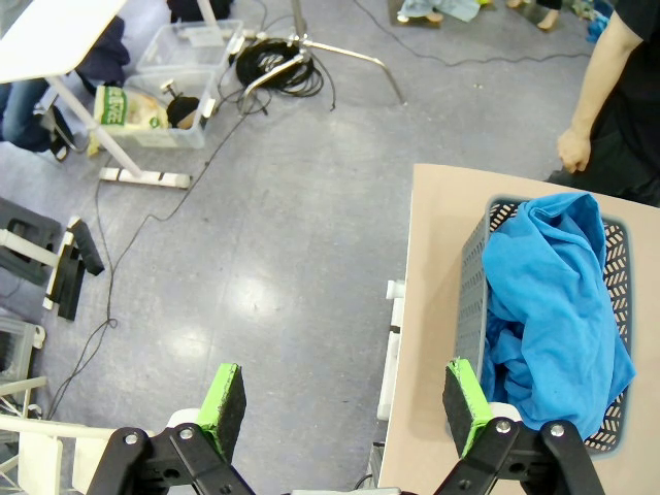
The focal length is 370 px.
depth of the blue shirts located at (552, 309)
Give it in metres. A rough figure will do.
0.3 meters
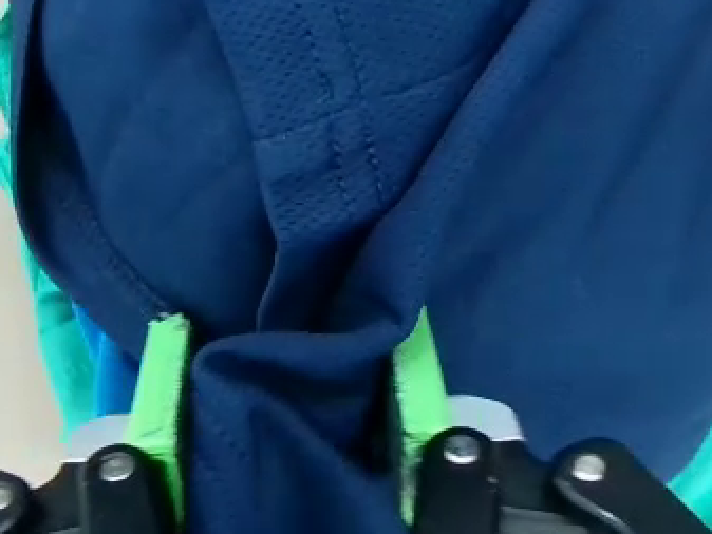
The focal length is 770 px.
depth of point (3, 279)
Give it in metres. A rough figure will do.
0.3 meters
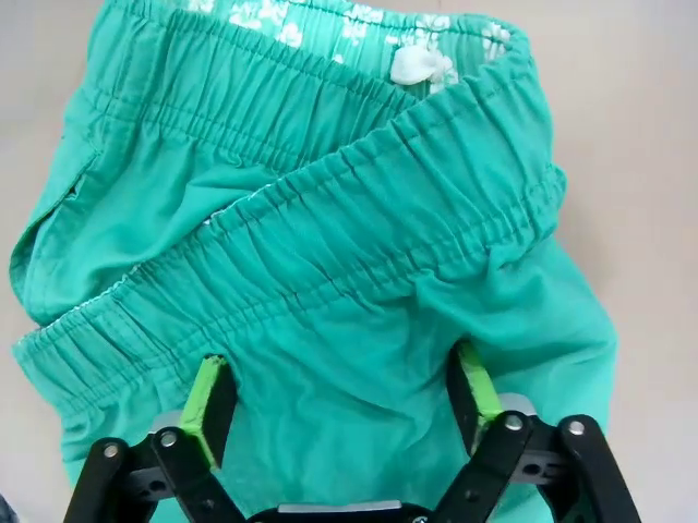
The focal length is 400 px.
depth of the green shorts located at (326, 263)
Give it in metres. A rough figure will do.
0.1 meters
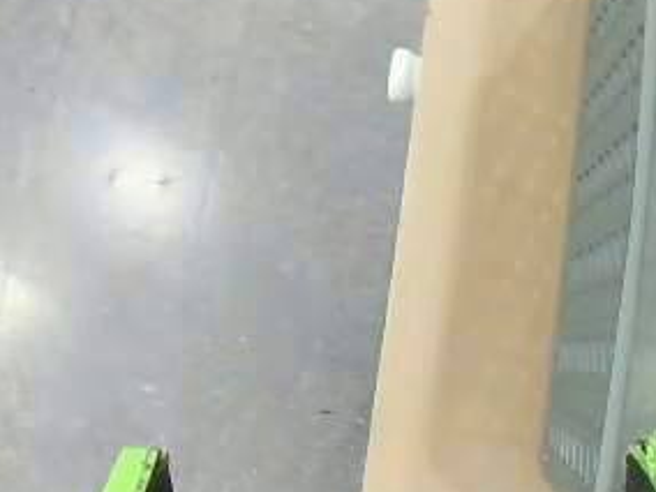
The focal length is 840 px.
depth of point (638, 412)
Give it in metres. A rough figure will do.
0.3 meters
